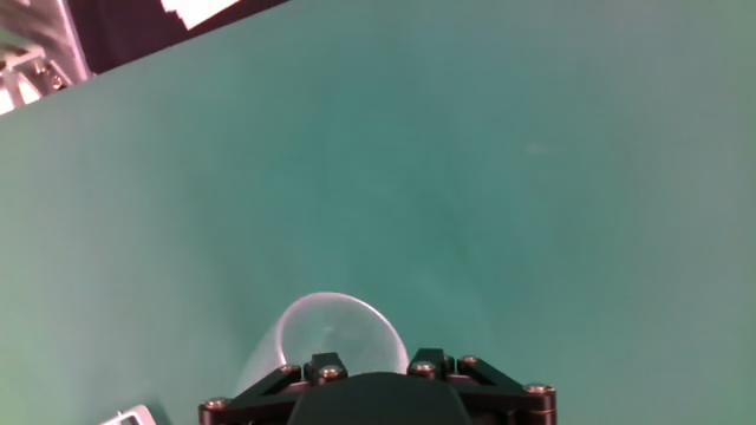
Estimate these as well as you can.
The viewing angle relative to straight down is 5°.
